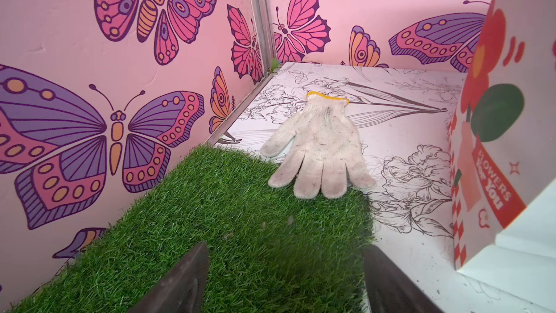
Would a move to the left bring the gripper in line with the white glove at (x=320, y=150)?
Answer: nope
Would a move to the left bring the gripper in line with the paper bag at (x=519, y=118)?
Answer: nope
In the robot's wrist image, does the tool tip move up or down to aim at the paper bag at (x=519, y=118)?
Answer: up
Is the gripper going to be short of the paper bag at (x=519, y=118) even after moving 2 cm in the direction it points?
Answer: yep
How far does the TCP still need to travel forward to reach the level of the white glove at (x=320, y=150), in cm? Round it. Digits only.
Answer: 19
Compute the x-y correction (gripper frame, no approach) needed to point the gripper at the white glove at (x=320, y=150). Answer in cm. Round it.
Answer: right: 5 / down: 6
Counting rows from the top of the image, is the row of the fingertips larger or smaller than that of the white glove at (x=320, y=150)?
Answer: larger
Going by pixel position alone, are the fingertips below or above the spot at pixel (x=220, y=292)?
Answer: above
